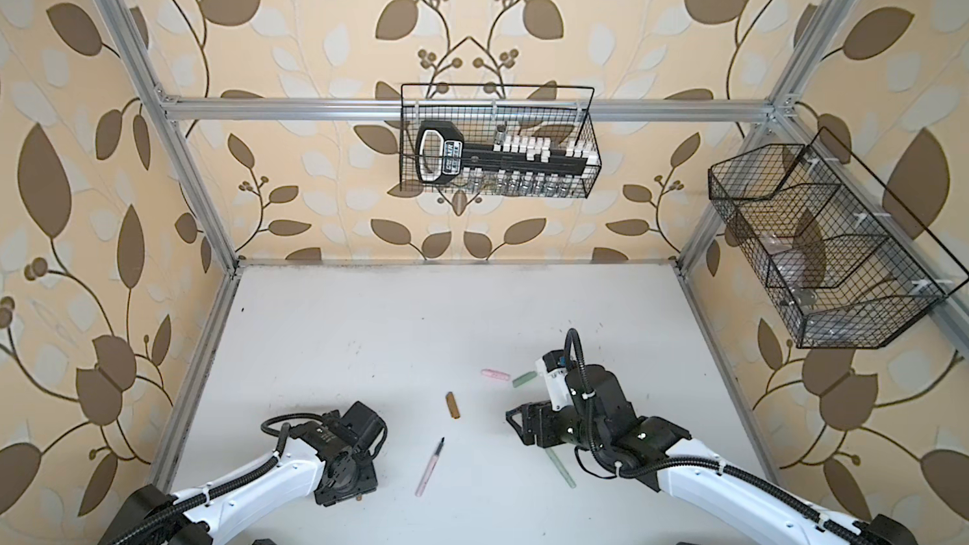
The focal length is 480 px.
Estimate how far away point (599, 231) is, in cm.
118.0
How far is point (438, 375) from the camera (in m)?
1.015
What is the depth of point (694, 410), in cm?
96.4
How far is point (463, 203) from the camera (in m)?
1.122
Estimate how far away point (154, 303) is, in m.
0.954
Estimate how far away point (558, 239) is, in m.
1.199
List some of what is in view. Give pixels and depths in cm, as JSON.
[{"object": "brown pen cap", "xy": [454, 409], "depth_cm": 96.4}, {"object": "rear wire basket black", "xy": [459, 139], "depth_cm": 82.7}, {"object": "pink fountain pen", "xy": [429, 471], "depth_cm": 88.3}, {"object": "black socket holder tool", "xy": [507, 165], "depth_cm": 85.5}, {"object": "side wire basket black", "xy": [788, 208], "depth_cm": 87.0}]
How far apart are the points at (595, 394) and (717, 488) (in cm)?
16.4
